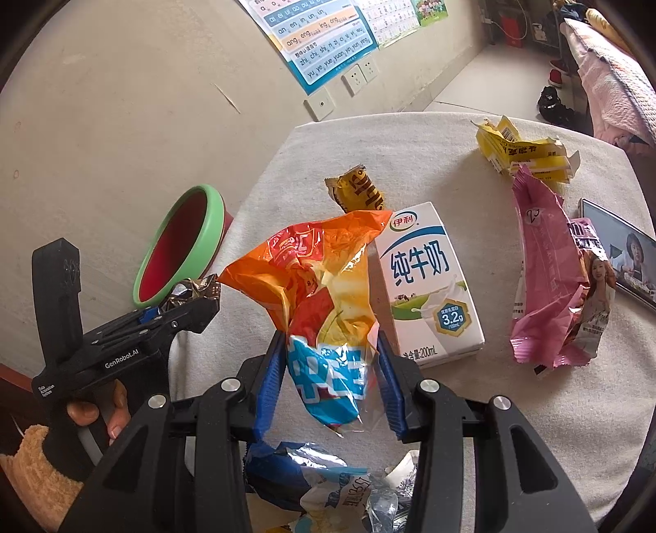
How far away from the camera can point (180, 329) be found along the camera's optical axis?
0.165 metres

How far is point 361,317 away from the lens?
10.8 cm

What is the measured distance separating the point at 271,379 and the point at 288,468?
10.6 centimetres

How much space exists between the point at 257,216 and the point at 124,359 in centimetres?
24.9

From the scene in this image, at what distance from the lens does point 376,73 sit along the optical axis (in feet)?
2.251

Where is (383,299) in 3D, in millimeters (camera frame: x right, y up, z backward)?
(44, -19, -198)

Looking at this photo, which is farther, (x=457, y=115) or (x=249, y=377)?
(x=457, y=115)

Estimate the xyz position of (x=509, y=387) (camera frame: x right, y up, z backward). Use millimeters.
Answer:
(123, -76, -128)

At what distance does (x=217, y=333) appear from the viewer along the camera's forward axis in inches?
10.39

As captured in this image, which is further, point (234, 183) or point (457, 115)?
point (234, 183)

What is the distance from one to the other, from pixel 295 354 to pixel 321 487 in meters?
0.084

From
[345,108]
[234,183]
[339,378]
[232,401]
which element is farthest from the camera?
[345,108]

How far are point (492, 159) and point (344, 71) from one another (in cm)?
69.9

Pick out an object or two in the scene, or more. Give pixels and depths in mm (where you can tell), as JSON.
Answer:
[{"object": "torn yellow packet", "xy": [524, 151], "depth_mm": 147}, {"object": "pink wrapper", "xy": [550, 282]}, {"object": "phone", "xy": [623, 254]}, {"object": "milk carton", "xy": [426, 282], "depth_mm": 149}]

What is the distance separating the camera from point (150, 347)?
0.407 ft

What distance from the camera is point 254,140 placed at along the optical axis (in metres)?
0.571

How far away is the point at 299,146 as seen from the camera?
355mm

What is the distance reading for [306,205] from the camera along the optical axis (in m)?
0.287
